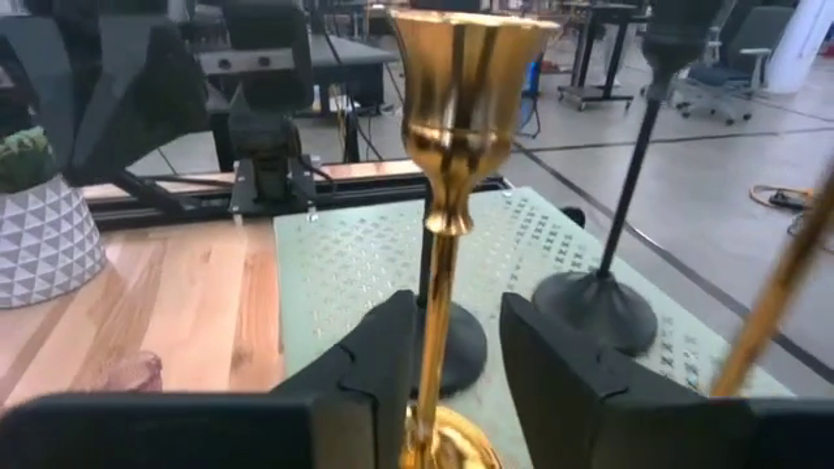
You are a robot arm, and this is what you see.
When the black candle stick holder at (x=464, y=358) and the platform at (x=348, y=253) are compared, the object farther from the robot's fingertips is the platform.
Along the camera's depth axis, the gold holder at (x=467, y=52) relative to the platform at (x=348, y=253) is closer.
The gold holder at (x=467, y=52) is the target; the vertical direction the black candle stick holder at (x=464, y=358) needs to travel in the image is up.
